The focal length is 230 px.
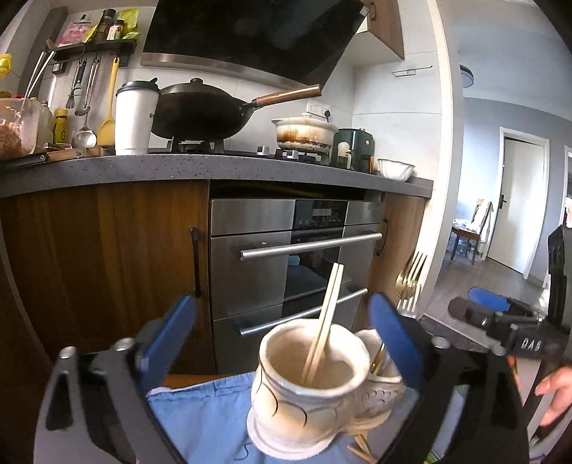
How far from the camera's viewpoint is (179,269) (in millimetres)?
419

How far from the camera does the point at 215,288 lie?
1.572ft

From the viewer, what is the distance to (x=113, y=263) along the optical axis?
1.096ft

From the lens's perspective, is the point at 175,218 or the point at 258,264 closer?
the point at 175,218

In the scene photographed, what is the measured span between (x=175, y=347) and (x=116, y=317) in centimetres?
42.3

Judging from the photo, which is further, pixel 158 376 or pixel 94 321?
pixel 94 321

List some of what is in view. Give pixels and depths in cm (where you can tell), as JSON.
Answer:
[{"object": "wok", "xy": [205, 109], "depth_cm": 49.4}, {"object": "doorway", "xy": [507, 213]}, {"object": "blue cloth", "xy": [205, 418], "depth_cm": 18.9}, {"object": "white tumbler", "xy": [133, 116], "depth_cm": 28.7}, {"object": "grey counter", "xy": [208, 169], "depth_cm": 37.2}, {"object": "clay pot", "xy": [305, 133], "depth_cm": 76.6}]

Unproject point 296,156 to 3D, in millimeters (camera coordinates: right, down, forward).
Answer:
(37, -272, 800)

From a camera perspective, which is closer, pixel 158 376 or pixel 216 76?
pixel 158 376

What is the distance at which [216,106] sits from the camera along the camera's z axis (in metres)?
0.500

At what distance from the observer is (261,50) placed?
2.502ft

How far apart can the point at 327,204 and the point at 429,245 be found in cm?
74.0

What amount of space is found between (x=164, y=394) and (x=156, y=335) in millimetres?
234

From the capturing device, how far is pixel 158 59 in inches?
23.73

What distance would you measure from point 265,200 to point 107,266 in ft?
1.165

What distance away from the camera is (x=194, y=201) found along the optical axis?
1.318ft

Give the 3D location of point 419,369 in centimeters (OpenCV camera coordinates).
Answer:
(4.8, 4.9, 6.1)

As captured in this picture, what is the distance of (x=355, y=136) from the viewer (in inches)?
43.53
